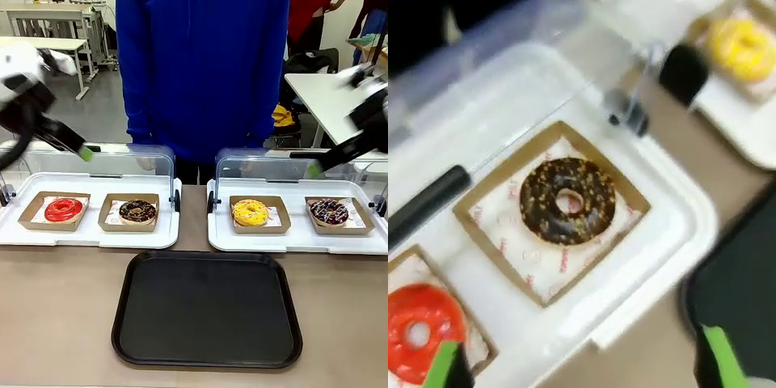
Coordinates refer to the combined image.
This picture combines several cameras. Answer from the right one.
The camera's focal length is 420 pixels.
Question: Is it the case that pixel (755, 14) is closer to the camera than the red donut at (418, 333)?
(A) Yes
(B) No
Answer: (B)

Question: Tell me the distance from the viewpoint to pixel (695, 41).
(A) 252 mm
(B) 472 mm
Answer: (B)

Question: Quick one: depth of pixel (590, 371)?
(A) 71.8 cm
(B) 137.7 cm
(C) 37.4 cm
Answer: (C)

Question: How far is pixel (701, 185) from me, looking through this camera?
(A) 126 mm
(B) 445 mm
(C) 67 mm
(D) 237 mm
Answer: (B)

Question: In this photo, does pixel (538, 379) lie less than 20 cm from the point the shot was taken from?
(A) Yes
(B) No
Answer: (B)

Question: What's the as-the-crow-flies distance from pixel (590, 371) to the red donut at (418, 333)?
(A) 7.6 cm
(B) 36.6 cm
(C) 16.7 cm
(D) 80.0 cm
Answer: (C)

